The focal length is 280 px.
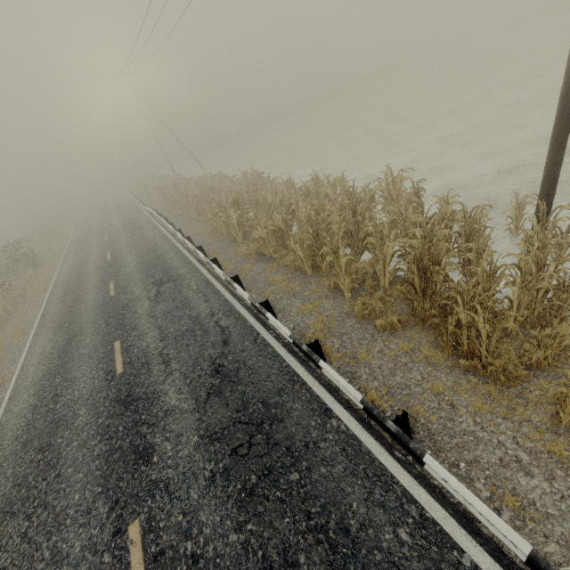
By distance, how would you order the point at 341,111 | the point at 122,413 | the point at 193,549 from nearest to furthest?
the point at 193,549
the point at 122,413
the point at 341,111

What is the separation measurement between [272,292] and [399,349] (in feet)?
14.2

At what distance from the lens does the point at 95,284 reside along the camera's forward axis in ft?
46.9

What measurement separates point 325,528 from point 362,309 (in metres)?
4.22

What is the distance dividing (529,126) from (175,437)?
19.8m

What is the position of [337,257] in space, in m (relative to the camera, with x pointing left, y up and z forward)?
(-1.27, 0.65, 6.81)

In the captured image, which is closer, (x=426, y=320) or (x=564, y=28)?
(x=426, y=320)

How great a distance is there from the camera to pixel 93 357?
8.86 meters

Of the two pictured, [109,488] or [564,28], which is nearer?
[109,488]

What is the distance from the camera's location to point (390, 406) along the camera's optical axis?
490cm

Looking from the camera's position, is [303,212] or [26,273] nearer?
[303,212]

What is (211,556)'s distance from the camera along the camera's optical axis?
384cm

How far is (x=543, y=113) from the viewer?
14.9m

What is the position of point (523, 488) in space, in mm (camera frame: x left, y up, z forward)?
(-2976, -2542, 3561)

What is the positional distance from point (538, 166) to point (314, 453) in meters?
13.0

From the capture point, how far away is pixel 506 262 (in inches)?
283

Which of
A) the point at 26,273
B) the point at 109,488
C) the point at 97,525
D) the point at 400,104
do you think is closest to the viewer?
the point at 97,525

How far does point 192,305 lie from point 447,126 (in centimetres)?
2029

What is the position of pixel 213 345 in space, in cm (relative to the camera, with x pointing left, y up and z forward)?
(188, -158, 747)
